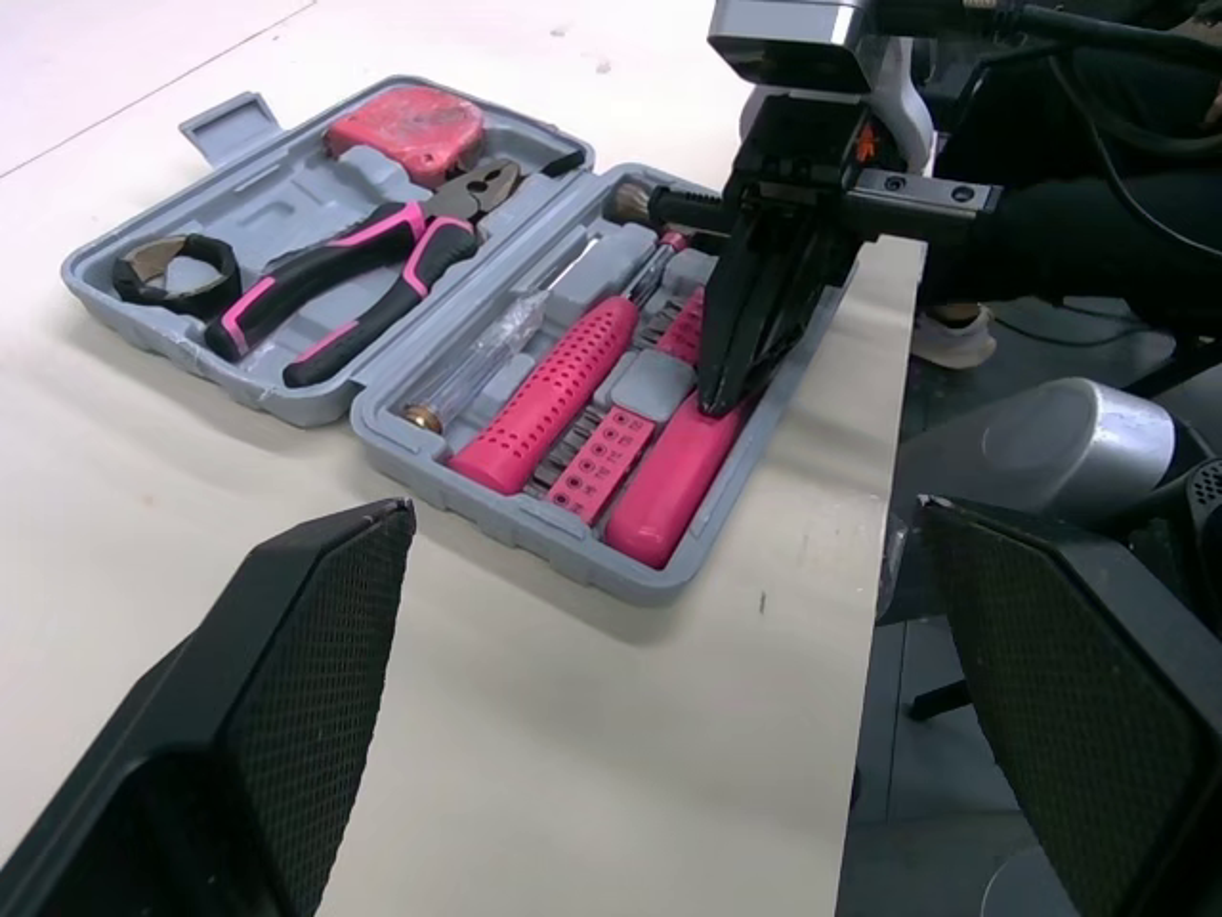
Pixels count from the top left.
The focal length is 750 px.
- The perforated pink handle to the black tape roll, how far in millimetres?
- 151 millimetres
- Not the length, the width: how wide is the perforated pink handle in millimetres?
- 20 millimetres
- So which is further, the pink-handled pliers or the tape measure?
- the tape measure
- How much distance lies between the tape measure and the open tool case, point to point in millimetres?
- 216 millimetres
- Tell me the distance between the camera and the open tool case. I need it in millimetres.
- 216 millimetres
